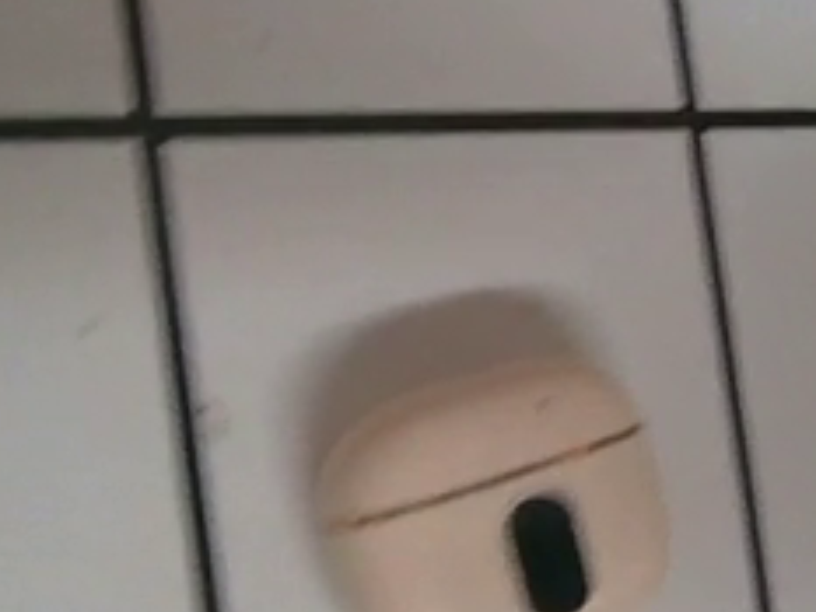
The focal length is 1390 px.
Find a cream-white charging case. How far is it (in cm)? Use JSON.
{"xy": [488, 505], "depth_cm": 19.9}
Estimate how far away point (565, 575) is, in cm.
20.4
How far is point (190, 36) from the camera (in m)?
0.209
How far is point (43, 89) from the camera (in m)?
0.198
